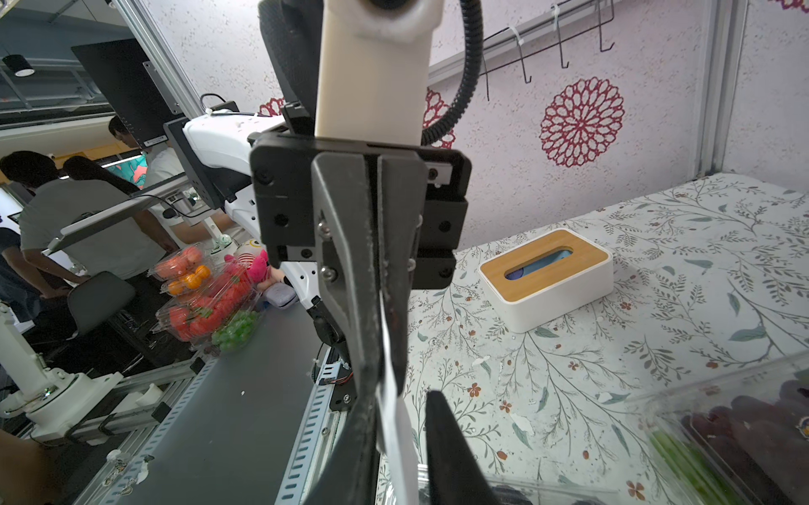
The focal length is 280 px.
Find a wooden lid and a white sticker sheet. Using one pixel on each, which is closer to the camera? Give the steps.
Wooden lid: pixel (547, 270), depth ≈ 44.8 cm
White sticker sheet: pixel (395, 420), depth ≈ 7.8 cm
Depths: 7.8 < 44.8
Answer: white sticker sheet
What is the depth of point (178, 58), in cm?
60.8
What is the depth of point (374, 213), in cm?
10.0
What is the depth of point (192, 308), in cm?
64.7
